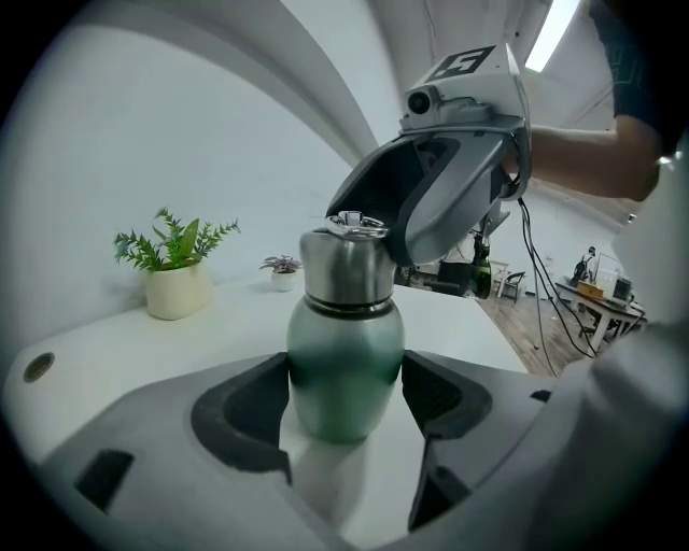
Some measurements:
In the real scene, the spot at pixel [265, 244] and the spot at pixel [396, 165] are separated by 471 millimeters, point to point.
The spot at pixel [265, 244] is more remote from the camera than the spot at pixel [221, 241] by 135 millimeters.
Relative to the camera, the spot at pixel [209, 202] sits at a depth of 296 millimeters.
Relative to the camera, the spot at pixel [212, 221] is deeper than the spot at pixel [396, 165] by 205 millimeters.
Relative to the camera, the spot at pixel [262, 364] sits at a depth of 64 millimeters.
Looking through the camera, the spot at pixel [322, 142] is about 627 millimeters away.
